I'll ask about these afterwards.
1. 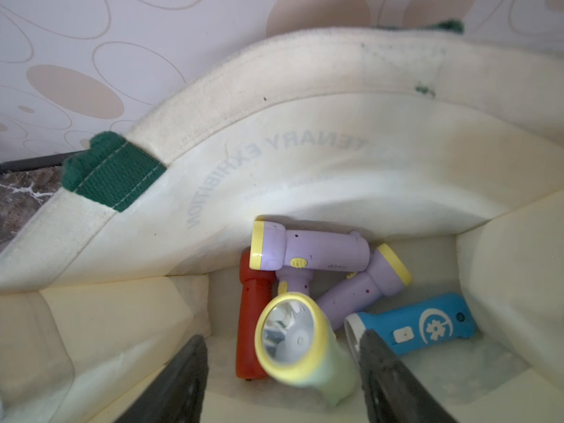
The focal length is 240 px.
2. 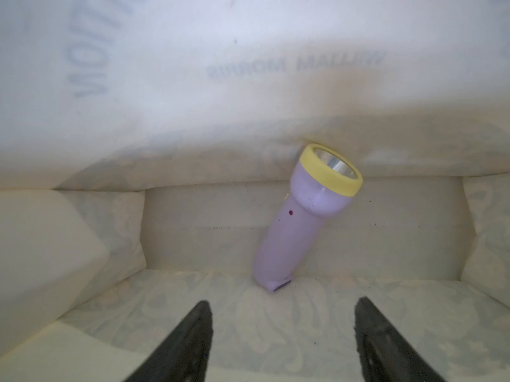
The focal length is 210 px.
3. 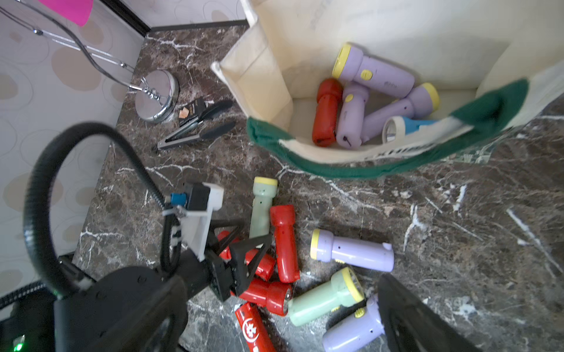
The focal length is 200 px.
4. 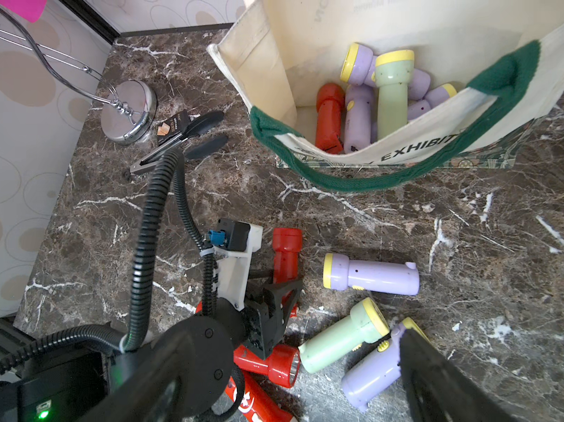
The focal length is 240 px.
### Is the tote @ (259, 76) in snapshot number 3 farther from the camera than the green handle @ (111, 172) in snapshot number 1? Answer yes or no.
yes

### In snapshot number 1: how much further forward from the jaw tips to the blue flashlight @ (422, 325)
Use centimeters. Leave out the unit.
9

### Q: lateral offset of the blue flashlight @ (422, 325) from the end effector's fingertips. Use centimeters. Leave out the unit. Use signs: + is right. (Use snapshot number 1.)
+13

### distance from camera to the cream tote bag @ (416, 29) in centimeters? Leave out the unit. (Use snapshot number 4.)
31

